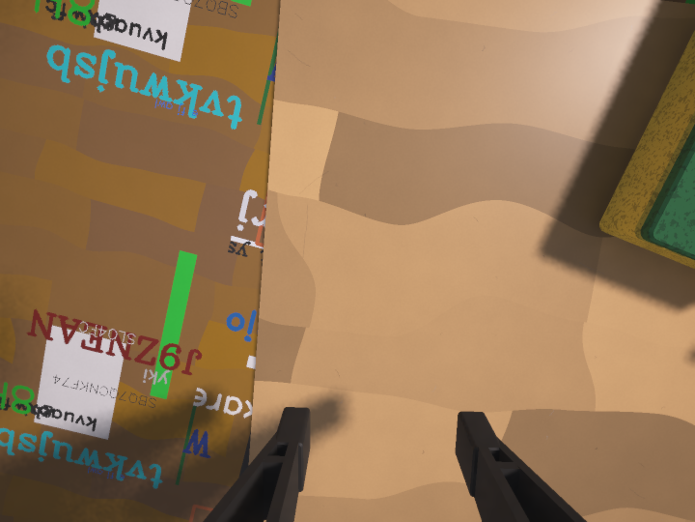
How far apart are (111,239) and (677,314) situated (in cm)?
24.0

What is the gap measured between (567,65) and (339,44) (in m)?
0.09

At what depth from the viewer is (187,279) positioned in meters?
0.18

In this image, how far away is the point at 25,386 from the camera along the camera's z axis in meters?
0.19

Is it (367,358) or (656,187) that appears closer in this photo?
(656,187)

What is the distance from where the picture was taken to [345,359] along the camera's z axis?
0.19 meters

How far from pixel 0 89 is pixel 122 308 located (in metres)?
0.10

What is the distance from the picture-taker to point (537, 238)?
0.18 m

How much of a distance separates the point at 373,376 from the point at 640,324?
0.382 ft

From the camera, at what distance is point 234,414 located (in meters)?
0.19

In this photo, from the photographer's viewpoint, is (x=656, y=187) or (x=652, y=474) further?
(x=652, y=474)

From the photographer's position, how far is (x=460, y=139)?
0.17 meters

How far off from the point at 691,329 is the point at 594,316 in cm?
4.3

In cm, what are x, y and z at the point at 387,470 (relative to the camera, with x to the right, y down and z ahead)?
(1.8, 9.5, 19.7)

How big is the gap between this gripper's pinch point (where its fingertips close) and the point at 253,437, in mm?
82

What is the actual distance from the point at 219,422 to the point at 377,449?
0.07 metres

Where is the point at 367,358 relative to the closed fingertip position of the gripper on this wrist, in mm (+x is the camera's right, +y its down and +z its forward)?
(-3, -12, 50)

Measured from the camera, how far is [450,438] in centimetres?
19.4

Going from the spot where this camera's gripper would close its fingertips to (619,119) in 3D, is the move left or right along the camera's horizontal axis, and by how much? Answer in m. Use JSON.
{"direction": "right", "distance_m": 0.095}

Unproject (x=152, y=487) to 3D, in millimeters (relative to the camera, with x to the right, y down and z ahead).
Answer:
(-89, 104, 199)

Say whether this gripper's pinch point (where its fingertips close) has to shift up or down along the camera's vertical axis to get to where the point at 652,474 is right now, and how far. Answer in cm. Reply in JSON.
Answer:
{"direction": "down", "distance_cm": 4.4}

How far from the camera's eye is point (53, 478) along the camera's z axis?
198 mm

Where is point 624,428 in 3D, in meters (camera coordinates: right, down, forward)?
(0.124, 0.075, 0.194)

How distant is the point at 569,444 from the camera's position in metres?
0.20
